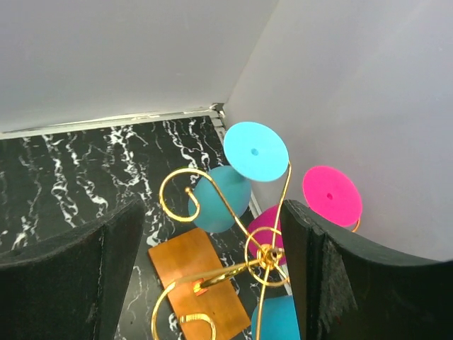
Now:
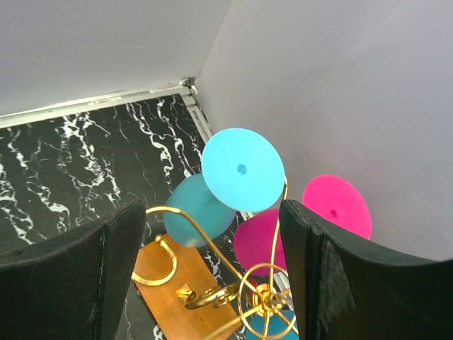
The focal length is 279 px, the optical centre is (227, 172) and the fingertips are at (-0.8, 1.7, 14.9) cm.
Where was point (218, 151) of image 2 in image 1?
[236, 138]
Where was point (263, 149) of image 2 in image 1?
[272, 138]
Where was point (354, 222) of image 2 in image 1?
[347, 204]
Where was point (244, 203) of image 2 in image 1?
[256, 175]
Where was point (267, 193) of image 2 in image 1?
[274, 169]
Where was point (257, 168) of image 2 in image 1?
[266, 152]
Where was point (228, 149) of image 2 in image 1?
[244, 136]
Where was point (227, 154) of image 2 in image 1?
[243, 140]
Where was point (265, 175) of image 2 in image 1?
[273, 157]
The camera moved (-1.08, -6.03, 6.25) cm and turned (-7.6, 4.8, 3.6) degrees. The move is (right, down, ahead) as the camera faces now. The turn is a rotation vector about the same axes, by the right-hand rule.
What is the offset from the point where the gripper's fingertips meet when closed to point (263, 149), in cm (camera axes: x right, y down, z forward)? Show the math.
Match in image 1: (272, 138)
Lens distortion: small
Corrected for the turn = (272, 138) rotated by (7.6, -4.8, -3.6) degrees = (246, 98)
Disparity in y = 98 − 149 = -51 px
Pixels from centre = 98 − 172 = -74 px
Depth = (focal length × move down − pixels from centre × move ahead) ÷ disparity = (279 × (-6.03) − (-74) × 6.25) ÷ (-51) = (-1682.37 − (-462.5)) ÷ (-51) = -1219.87 ÷ (-51) = 23.9 cm
Right of the camera = (x − centre x) × depth ÷ focal length = (263 − 227) × 23.9 ÷ 279 = 3.1 cm
Down from the camera = (y − centre y) × depth ÷ focal length = (149 − 172) × 23.9 ÷ 279 = -2.0 cm
Offset = (right, down, depth) − fingertips = (3.1, -2.0, 23.9) − (-0.8, 1.7, 14.9) = (3.9, -3.7, 9.0) cm
Would closing now pinch that exact spot? no
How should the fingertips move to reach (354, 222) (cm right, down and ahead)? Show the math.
Match in image 1: (347, 204)
Lens distortion: small
Corrected for the turn = (347, 204) rotated by (7.6, -4.8, -3.6) degrees = (320, 160)
Disparity in y = 160 − 222 = -62 px
Pixels from centre = 160 − 172 = -12 px
Depth = (focal length × move down − pixels from centre × move ahead) ÷ disparity = (279 × (-6.03) − (-12) × 6.25) ÷ (-62) = (-1682.37 − (-75)) ÷ (-62) = -1607.37 ÷ (-62) = 25.9 cm
Right of the camera ≈ 11.9 cm
Down from the camera ≈ 4.6 cm
Offset = (right, down, depth) − fingertips = (11.9, 4.6, 25.9) − (-0.8, 1.7, 14.9) = (12.7, 2.9, 11.0) cm
Would closing now pinch that exact spot? no
